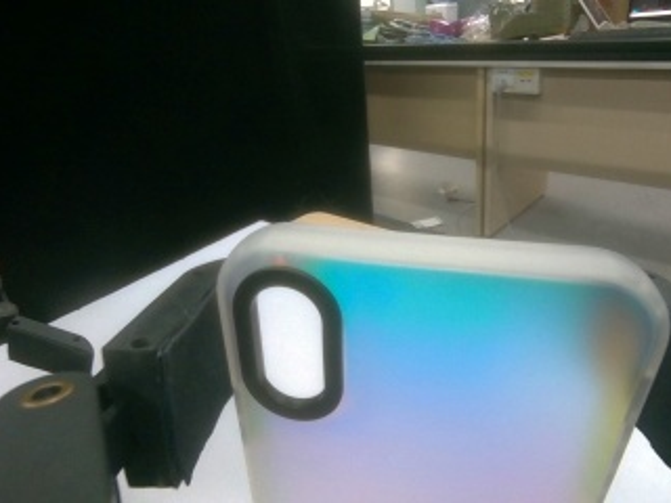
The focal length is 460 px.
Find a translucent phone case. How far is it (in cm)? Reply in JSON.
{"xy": [443, 378], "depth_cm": 7.3}
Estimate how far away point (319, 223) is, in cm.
65.6
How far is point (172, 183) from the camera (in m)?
1.192
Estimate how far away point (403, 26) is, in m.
1.853
